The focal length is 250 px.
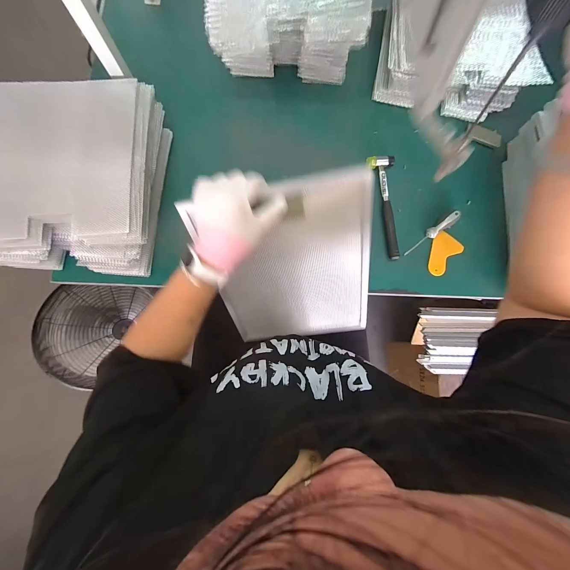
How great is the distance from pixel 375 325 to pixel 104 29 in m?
1.236

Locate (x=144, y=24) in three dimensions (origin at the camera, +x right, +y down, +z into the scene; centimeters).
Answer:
(-38.6, -71.4, 68.7)

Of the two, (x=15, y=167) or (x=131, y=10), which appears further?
(x=131, y=10)

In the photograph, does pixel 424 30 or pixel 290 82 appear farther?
pixel 290 82

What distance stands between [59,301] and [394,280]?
1044mm

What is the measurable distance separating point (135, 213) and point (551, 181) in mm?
550

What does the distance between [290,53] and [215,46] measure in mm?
202

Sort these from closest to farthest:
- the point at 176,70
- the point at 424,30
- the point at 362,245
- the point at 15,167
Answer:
the point at 424,30, the point at 362,245, the point at 15,167, the point at 176,70

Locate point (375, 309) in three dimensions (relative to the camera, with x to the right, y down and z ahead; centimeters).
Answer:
(42.4, 11.5, 117.7)

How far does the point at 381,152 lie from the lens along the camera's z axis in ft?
2.028

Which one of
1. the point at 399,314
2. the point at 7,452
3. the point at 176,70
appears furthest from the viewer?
the point at 7,452

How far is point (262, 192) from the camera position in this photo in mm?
335

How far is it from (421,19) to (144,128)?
18.99 inches

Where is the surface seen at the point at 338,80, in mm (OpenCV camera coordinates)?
(130, -498, 612)

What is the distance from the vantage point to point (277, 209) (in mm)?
351

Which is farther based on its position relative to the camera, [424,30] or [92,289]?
[92,289]

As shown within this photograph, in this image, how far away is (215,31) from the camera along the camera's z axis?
44.4cm

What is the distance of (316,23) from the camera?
42.1 centimetres

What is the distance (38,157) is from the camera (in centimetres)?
50.2

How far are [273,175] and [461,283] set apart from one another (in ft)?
1.850

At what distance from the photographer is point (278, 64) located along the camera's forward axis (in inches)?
23.29

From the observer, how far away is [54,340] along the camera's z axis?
81.3cm

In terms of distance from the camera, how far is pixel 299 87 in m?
0.623
